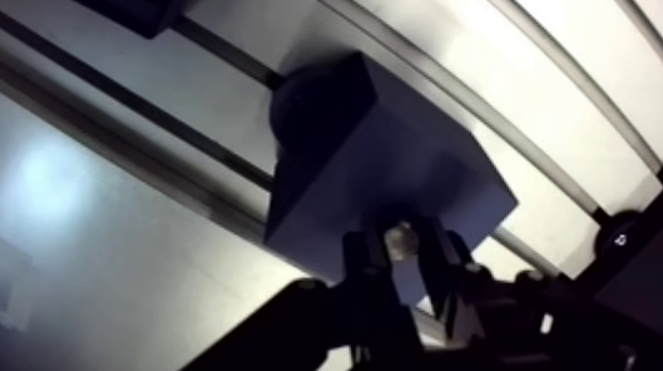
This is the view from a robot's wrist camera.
| which nearer pixel <268, 231> or pixel <610, 112> | pixel <268, 231> |
| pixel <583, 193> or pixel <359, 34> nearer camera | pixel <359, 34> |
| pixel <246, 93> depth from viewpoint (cm) | 23.4 |
